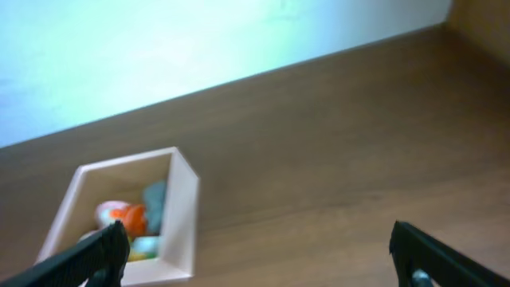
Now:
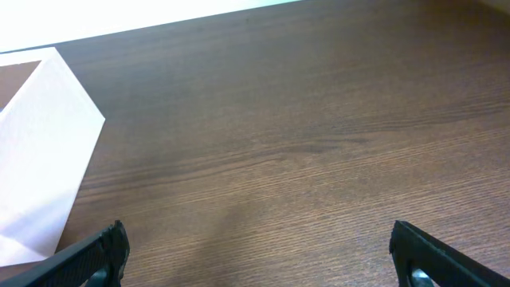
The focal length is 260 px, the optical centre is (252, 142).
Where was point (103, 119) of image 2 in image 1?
[197, 178]
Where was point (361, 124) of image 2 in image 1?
[376, 183]
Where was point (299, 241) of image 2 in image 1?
[335, 270]
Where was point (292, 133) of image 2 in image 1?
[327, 190]
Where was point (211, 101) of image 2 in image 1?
[268, 162]
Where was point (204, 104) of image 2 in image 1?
[264, 165]
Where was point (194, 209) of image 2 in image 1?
[268, 247]
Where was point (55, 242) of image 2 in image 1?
[191, 267]
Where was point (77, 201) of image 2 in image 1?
[195, 240]
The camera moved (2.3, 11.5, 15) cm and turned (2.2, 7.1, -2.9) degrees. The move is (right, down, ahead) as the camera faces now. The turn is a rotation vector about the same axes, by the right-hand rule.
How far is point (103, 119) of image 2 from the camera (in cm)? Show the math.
Same point in image 1: (197, 178)
Lens distortion: small
With the camera's turn undone = (197, 178) rotated by (-2.2, -7.1, 2.9) degrees = (160, 186)
Parallax in y = 186 - 119 = 67 px
Pixels from centre = 186 - 142 = 44 px
Depth = (focal length * move down - pixels from centre * move ahead) / parallax = (260 * 11.5 - 44 * 15) / 67 = (2990 - 660) / 67 = 2330 / 67 = 34.8 cm
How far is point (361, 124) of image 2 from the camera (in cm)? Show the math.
Same point in image 1: (376, 183)
Lens distortion: small
With the camera's turn undone = (376, 183) rotated by (-2.2, -7.1, 2.9) degrees = (337, 196)
Parallax in y = 196 - 124 = 72 px
Pixels from centre = 196 - 142 = 54 px
Depth = (focal length * move down - pixels from centre * move ahead) / parallax = (260 * 11.5 - 54 * 15) / 72 = (2990 - 810) / 72 = 2180 / 72 = 30.3 cm
